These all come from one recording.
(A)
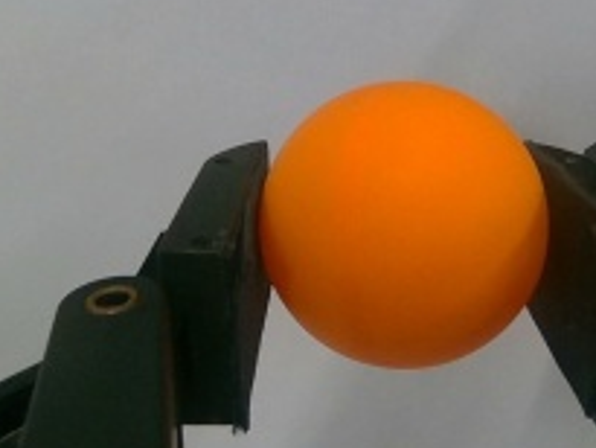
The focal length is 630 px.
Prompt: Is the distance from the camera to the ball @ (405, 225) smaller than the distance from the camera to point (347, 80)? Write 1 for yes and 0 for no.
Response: 1

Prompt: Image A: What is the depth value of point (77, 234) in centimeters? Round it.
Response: It's about 21 cm away.

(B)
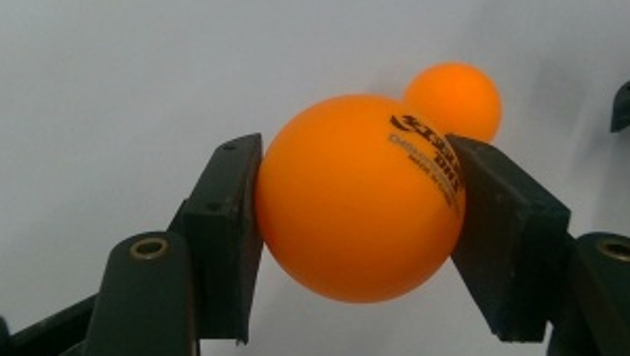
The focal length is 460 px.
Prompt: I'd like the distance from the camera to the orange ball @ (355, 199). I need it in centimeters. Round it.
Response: Around 8 cm.

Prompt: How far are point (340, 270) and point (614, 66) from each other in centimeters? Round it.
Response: Around 26 cm.

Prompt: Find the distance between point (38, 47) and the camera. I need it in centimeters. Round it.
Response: 18 cm or so.

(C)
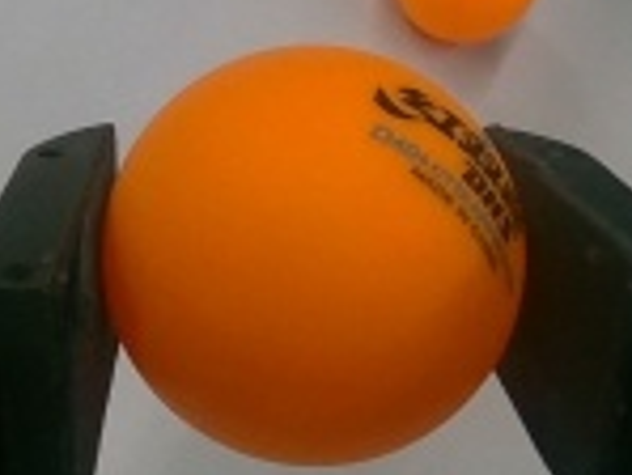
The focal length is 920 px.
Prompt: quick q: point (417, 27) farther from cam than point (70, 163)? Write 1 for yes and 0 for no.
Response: 1

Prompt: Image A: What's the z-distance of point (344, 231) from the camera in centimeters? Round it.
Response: Somewhere near 8 cm.

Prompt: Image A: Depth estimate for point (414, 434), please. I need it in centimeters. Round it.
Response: It's about 20 cm away.

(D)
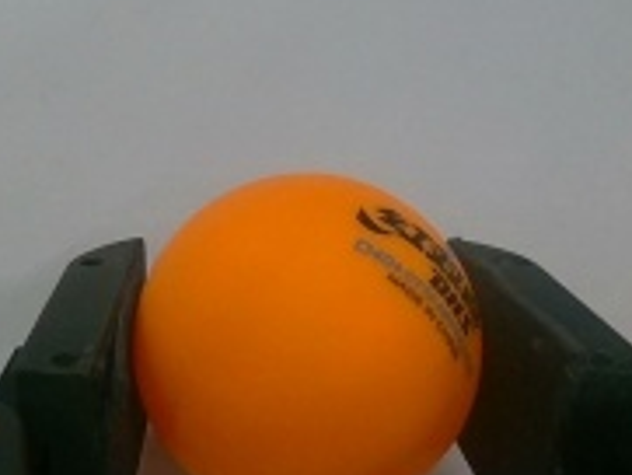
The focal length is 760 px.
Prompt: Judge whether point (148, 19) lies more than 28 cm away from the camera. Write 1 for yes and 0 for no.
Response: 0

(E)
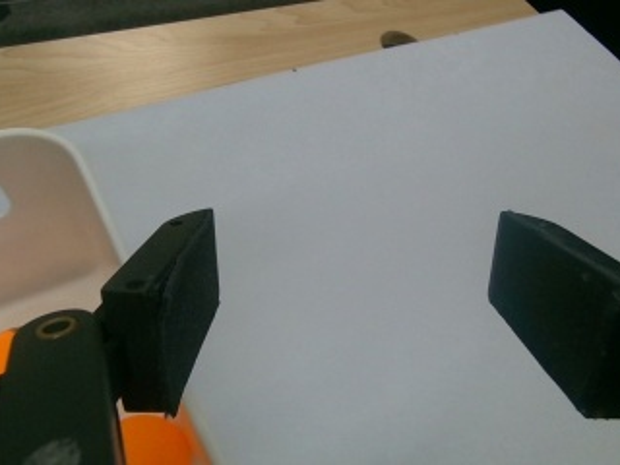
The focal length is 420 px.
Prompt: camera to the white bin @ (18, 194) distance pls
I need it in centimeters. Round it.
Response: I'd say 17 cm.

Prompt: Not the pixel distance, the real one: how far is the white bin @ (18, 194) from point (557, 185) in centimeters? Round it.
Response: Straight line: 38 cm.

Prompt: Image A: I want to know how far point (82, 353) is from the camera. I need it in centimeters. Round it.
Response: Around 7 cm.

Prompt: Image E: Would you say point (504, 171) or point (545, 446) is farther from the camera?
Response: Point (504, 171) is further away.

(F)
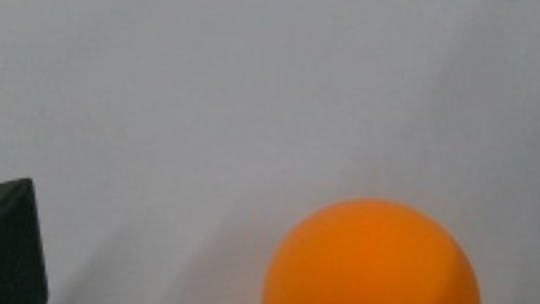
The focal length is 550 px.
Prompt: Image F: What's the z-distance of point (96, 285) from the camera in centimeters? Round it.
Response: It's 11 cm away.

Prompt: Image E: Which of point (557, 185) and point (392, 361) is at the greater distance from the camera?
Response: point (557, 185)

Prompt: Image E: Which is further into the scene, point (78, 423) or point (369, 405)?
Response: The more distant is point (369, 405).

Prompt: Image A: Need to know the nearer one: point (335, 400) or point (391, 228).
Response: It's point (391, 228).

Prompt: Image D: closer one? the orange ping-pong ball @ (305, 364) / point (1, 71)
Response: Should be the orange ping-pong ball @ (305, 364).

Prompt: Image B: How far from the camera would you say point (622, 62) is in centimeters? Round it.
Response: Somewhere near 27 cm.

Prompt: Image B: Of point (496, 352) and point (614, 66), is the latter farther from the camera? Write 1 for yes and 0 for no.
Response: 1

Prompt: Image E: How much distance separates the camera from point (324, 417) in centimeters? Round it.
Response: Point (324, 417) sits about 22 cm away.

